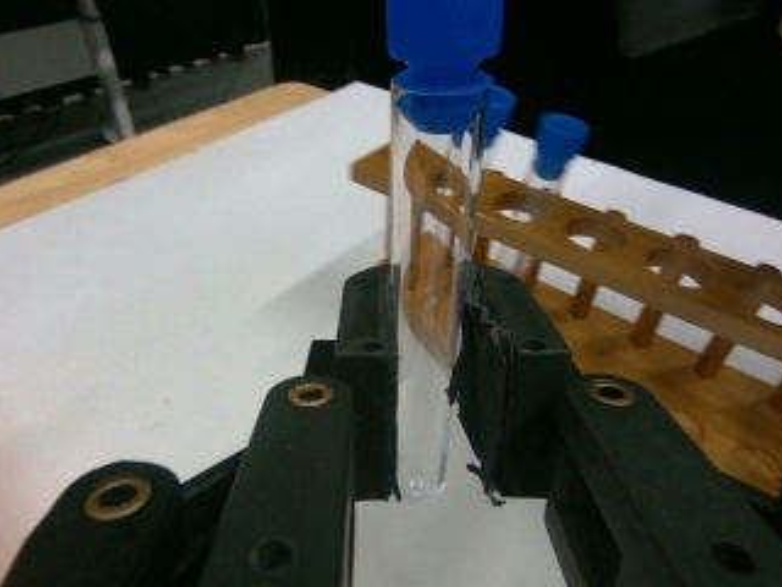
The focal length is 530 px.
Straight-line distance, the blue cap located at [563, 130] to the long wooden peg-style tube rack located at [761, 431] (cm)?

15.3 cm

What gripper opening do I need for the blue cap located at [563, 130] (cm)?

1.4 cm

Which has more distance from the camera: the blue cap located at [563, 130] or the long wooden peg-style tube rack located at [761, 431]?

the long wooden peg-style tube rack

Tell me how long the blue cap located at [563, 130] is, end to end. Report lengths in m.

0.021 m

